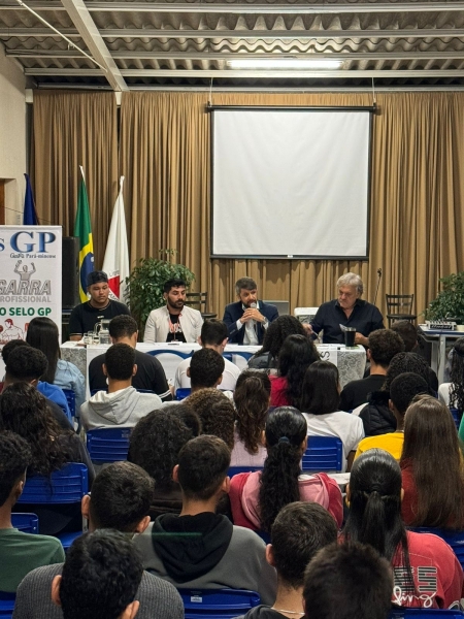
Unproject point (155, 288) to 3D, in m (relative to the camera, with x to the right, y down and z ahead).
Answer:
(-0.97, -0.27, 11.06)

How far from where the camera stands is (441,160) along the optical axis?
1176cm

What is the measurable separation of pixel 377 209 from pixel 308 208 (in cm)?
94

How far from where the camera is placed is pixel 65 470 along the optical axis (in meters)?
3.28

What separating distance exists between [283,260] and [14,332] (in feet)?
17.4

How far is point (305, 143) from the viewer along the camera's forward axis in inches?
456

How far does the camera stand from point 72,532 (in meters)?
3.44

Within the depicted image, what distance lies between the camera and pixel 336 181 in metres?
11.6

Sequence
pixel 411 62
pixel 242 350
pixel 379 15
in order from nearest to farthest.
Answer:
1. pixel 242 350
2. pixel 379 15
3. pixel 411 62

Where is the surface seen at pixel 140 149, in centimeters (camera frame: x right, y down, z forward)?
(-125, -219, 1190)

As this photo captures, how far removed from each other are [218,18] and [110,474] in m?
7.82

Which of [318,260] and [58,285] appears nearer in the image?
[58,285]

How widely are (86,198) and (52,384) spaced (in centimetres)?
676

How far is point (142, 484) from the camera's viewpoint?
2400 millimetres

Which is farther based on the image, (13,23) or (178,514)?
(13,23)

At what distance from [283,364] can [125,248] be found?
281 inches

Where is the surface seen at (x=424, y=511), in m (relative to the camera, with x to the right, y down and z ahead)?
(0.65, 0.68, 2.92)

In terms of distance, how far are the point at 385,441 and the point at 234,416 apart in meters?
0.64

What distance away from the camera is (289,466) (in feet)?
9.51

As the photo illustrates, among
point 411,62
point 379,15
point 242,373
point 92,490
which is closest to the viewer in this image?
point 92,490

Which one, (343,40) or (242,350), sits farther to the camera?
(343,40)

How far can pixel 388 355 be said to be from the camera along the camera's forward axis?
16.4 ft

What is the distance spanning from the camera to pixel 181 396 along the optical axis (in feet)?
17.1
